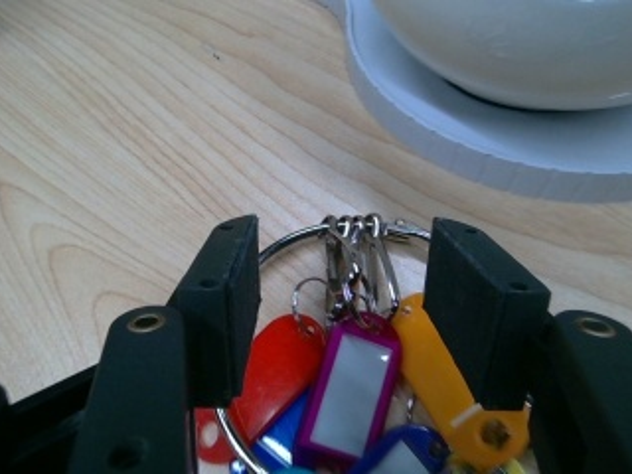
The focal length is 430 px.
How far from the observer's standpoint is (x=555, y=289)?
0.431ft

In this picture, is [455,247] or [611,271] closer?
[455,247]

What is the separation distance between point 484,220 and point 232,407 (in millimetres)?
100

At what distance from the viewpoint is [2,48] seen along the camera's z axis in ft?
0.720

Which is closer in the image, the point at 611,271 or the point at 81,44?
the point at 611,271

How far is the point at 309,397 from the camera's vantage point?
0.113 m

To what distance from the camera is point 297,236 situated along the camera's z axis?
0.145m

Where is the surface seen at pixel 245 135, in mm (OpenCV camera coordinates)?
(-28, -41, 174)

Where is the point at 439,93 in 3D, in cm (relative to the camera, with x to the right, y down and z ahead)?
(4.5, -5.3, 15.8)

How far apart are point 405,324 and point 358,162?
6.7 centimetres

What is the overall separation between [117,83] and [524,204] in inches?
7.12

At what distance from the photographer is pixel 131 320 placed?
6.9cm

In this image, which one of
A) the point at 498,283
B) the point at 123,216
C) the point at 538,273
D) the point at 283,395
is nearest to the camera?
the point at 498,283

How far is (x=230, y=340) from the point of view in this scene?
0.076m

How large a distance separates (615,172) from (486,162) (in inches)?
1.48

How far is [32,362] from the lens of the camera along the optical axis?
13.3 cm

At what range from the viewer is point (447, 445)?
0.347 ft
